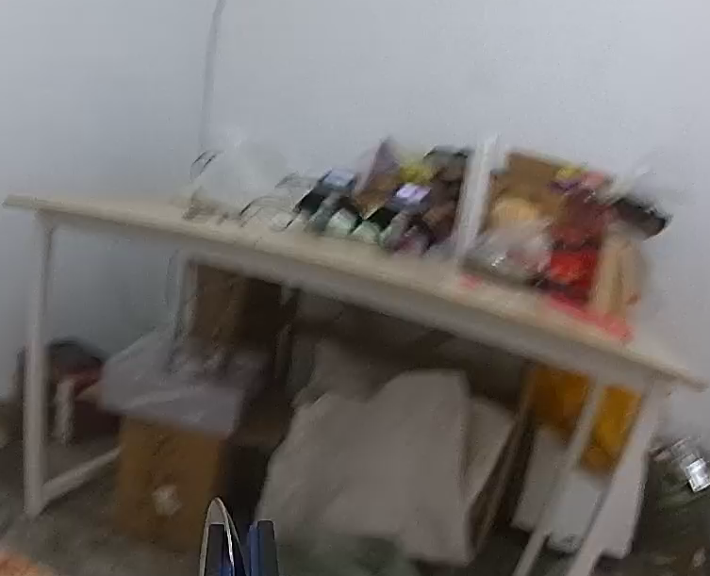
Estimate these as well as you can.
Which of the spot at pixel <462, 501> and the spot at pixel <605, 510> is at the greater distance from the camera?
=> The farther one is the spot at pixel <462, 501>.
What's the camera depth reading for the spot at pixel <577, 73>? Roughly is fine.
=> 188cm from the camera.
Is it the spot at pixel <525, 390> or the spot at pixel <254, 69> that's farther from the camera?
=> The spot at pixel <254, 69> is further away.
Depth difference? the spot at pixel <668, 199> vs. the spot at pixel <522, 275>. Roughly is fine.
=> Roughly 43cm.
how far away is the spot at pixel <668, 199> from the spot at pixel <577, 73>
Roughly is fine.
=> Somewhere around 58cm.
